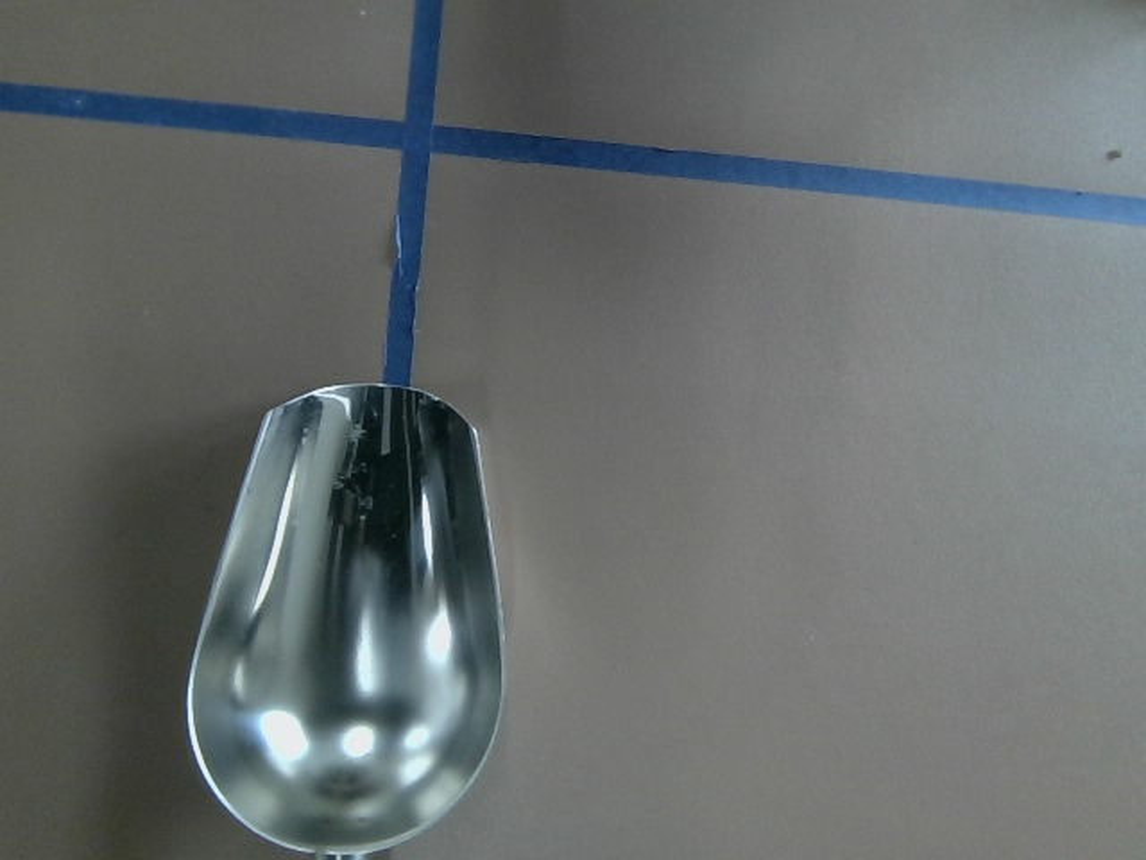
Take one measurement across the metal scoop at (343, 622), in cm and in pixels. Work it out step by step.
Physical size ≈ 9.6 cm
Opposite edges: (203, 622), (502, 622)
Size in the image = 502 − 203 = 299 px
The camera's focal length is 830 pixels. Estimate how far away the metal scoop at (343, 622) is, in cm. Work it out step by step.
Depth = focal length × physical size / size in the image = 830 × 9.6 / 299 = 26.6 cm
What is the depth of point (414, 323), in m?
0.299
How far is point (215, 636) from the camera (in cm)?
26.5
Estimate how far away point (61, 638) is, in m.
0.292
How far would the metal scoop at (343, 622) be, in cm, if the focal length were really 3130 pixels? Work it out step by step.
Depth = focal length × physical size / size in the image = 3130 × 9.6 / 299 = 100.5 cm
